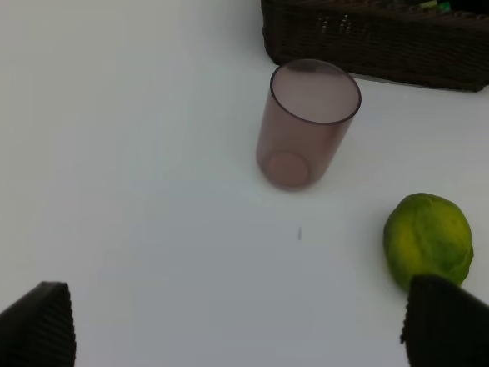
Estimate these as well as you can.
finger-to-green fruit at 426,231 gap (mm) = 277
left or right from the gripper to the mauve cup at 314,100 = right
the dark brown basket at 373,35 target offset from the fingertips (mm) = right: 135; up: 6; forward: 383
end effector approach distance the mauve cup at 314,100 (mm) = 293
